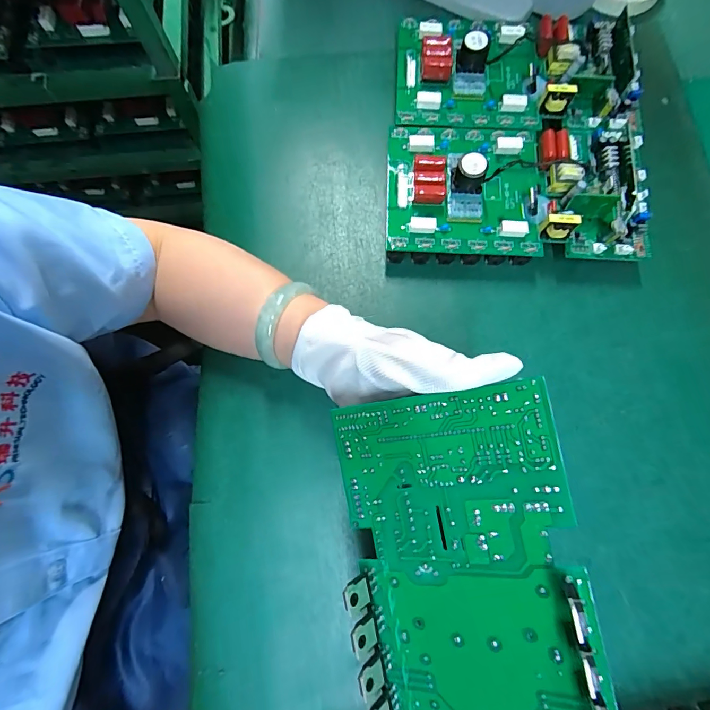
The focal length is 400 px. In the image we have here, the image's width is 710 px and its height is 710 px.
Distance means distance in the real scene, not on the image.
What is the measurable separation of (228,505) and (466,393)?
223 mm

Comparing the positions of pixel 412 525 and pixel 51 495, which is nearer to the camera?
pixel 412 525

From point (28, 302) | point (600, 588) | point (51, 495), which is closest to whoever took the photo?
point (28, 302)

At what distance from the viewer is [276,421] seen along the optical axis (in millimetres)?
343

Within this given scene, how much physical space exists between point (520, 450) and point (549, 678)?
0.12 m

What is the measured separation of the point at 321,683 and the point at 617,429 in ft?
1.02

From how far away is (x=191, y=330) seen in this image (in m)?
0.34

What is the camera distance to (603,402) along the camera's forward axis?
1.115ft

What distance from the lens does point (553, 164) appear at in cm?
34.2

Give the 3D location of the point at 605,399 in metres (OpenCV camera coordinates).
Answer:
(0.214, 0.038, 0.340)

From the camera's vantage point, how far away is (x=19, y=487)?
0.24 meters

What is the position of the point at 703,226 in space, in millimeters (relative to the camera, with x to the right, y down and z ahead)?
(335, -124, 383)

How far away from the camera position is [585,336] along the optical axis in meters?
0.35

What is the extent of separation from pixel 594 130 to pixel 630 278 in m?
0.14

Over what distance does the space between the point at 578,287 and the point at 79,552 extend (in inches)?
18.30

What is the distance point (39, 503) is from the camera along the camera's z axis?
25.8cm

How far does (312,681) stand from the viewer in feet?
1.00

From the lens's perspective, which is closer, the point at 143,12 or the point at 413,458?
the point at 413,458

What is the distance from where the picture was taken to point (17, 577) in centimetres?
24.2

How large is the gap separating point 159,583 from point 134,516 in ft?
0.26

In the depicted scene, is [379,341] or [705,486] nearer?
[379,341]

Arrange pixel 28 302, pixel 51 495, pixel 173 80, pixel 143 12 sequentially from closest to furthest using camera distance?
pixel 28 302
pixel 51 495
pixel 143 12
pixel 173 80

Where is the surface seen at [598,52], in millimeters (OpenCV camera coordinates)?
(232, -288, 380)
